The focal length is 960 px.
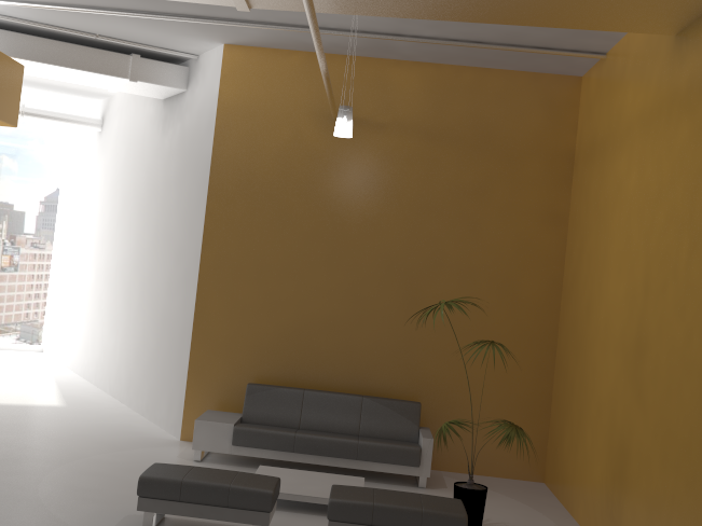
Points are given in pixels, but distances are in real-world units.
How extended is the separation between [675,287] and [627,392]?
1.29 m

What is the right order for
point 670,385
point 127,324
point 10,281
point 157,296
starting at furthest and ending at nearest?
point 10,281 → point 127,324 → point 157,296 → point 670,385

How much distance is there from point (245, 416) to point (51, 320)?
848 centimetres

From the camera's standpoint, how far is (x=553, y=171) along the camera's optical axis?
10649mm

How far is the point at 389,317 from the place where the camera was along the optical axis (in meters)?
10.7

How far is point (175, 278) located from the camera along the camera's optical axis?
11422 millimetres

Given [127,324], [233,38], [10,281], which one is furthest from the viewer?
[10,281]

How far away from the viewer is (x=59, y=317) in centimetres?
1681

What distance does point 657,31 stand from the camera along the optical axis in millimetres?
7196

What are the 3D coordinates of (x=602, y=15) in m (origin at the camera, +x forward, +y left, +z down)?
(6.88, -1.80, -1.78)

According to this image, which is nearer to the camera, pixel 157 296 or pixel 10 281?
pixel 157 296

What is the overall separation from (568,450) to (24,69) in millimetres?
7648

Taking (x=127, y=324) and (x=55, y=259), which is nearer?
(x=127, y=324)

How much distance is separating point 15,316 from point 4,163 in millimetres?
2829

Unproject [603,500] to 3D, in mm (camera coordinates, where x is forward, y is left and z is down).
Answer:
(8075, -2088, 1968)

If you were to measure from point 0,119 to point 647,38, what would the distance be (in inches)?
258

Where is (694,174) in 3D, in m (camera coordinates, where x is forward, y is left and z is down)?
(6.51, -2.32, -0.60)

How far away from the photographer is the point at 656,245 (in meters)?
7.26

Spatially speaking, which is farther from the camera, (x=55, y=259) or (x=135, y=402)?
(x=55, y=259)

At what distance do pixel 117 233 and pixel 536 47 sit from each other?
7102 millimetres

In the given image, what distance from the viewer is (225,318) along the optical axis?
35.1 ft

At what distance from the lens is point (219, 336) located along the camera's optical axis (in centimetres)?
1070

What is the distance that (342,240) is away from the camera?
35.1ft
